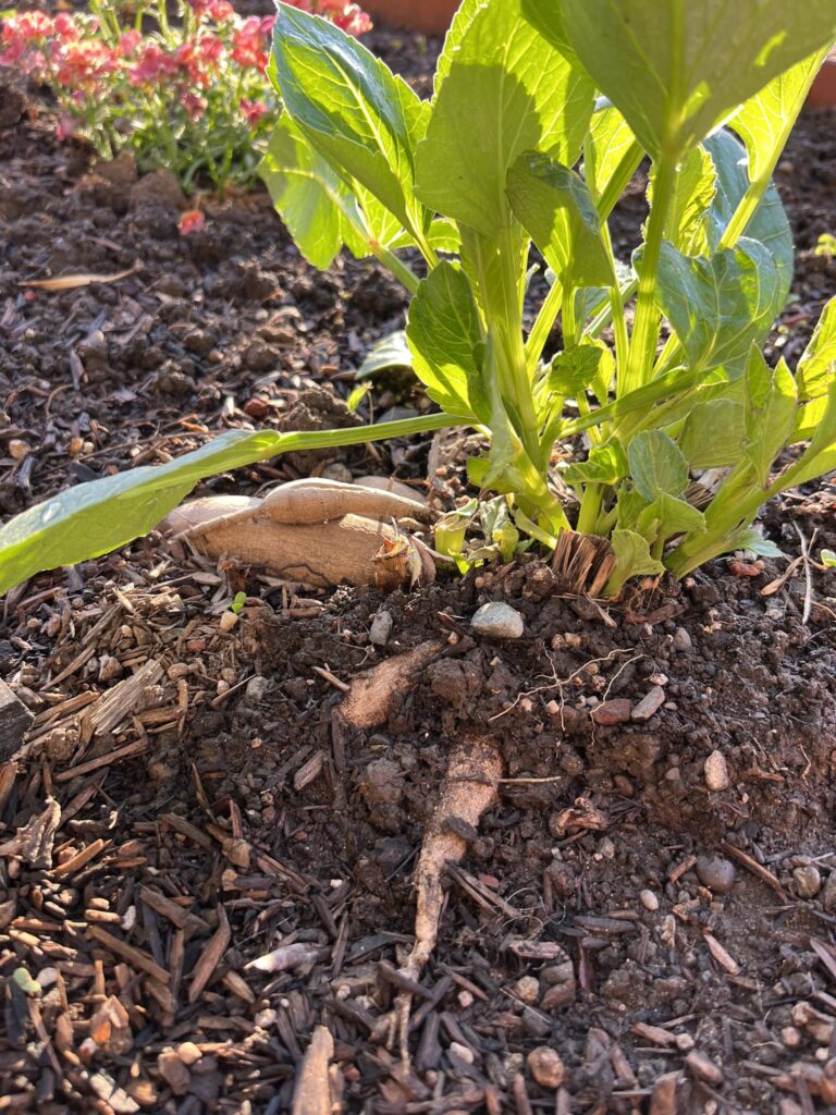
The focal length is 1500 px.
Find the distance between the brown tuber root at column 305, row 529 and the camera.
70.5 cm
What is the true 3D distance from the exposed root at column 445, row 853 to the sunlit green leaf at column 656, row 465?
17.6 cm
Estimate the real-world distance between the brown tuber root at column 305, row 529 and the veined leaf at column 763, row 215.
25.9 cm
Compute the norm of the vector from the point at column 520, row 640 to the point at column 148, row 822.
17.2 cm
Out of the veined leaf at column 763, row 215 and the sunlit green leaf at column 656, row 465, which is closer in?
The sunlit green leaf
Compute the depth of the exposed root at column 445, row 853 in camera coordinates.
59.7 cm
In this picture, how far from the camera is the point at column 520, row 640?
63.9 cm
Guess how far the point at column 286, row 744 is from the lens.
63.6 cm
